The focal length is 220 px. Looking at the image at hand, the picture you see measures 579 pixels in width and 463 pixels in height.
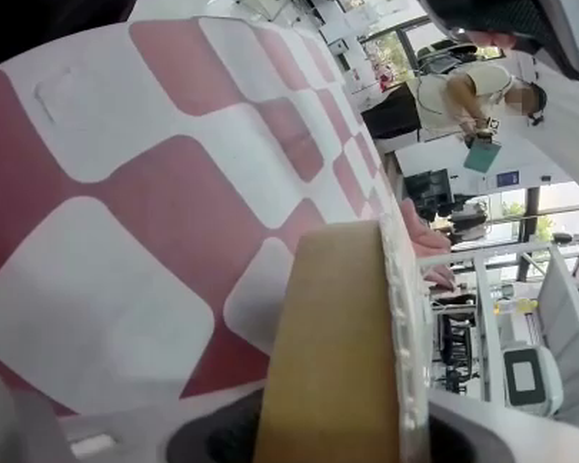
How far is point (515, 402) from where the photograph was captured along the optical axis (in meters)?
0.360

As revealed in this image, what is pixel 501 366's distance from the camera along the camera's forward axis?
1.569 ft

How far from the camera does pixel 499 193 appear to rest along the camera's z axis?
3.705 m

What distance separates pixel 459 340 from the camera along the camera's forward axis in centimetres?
171.0

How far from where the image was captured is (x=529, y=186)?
309.7 cm

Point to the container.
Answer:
(332, 383)

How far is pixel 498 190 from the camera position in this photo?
364.5 centimetres
